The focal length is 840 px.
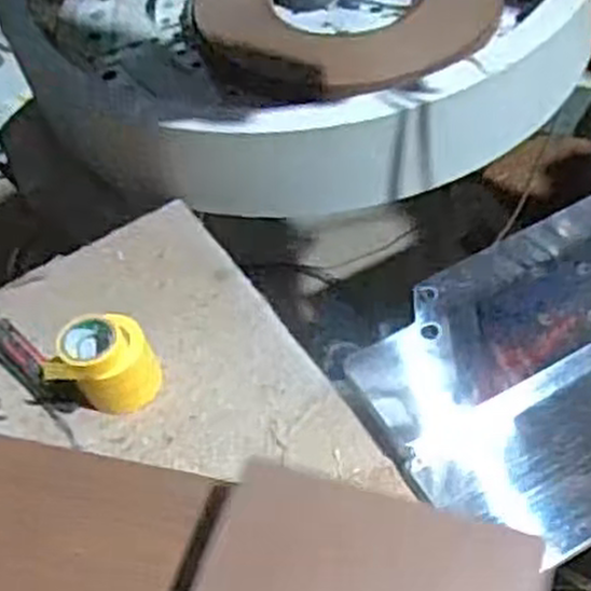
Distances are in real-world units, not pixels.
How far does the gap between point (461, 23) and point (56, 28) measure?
1.526ft

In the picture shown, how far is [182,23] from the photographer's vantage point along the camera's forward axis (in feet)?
3.48

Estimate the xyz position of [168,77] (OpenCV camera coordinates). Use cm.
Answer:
(-13.3, -22.8, 100.5)

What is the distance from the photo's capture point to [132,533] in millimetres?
624

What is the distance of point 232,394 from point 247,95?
14.39 inches

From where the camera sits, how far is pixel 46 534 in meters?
0.64

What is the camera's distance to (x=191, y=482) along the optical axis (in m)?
0.64

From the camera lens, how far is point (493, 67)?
2.657 ft

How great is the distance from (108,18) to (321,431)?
2.053 ft

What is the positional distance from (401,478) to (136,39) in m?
0.64

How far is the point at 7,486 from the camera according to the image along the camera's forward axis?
66.5 cm

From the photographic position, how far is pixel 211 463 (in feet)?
2.24

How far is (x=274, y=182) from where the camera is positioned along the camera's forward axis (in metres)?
0.87

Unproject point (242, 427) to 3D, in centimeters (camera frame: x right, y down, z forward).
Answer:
(-4.3, 11.2, 70.0)

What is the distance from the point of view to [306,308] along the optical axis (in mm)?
2014

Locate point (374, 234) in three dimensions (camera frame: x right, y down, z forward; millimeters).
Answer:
(179, -123, 1906)
